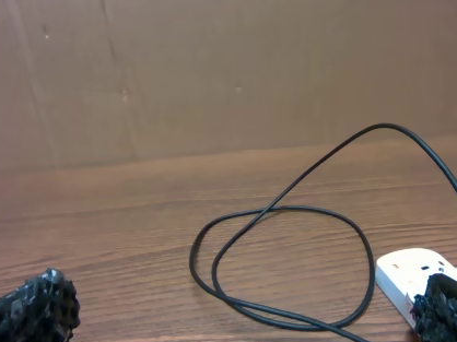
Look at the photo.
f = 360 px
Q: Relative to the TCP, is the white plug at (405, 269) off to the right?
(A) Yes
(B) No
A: A
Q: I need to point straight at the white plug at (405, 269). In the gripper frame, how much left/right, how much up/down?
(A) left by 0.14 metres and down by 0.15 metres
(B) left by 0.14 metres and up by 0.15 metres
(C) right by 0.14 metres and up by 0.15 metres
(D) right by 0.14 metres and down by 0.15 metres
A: D
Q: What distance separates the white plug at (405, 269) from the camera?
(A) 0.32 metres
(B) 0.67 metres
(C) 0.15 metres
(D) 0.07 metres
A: A
